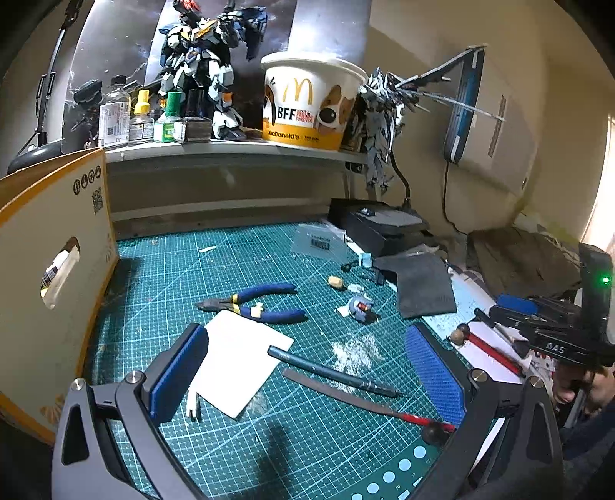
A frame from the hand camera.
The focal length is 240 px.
Prompt: Camera-to-point (251, 85) range (cm)? Round it.
Response: 32 cm

Prompt: Camera-to-point (193, 94) range (cm)? Round it.
Response: 24 cm

Prompt: Camera-to-point (183, 417) range (cm)? Round it.
Response: 13 cm

Prompt: Camera-to-point (266, 270) range (cm)? Round it.
Response: 31 cm

Prompt: Camera-to-point (265, 222) range (cm)? Round it.
Response: 42 cm

Prompt: Camera-to-point (264, 217) range (cm)? Round it.
Response: 44 cm

Prompt: How far does the camera sit from point (187, 342) (cm)? Round it.
Response: 9 cm

Prompt: How far does point (183, 417) sit from point (264, 217) (cm)? Round it.
Response: 36 cm

